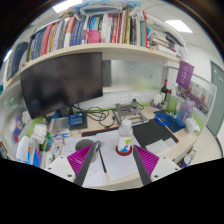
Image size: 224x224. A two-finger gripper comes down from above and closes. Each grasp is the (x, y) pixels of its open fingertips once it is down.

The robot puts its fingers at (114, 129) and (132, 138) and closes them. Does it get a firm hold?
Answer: No

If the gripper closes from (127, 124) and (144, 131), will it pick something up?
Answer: No

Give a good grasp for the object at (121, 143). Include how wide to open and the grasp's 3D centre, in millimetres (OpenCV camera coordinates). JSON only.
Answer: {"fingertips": [[115, 132], [136, 127]], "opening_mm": 85, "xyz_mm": [54, 71, 329]}

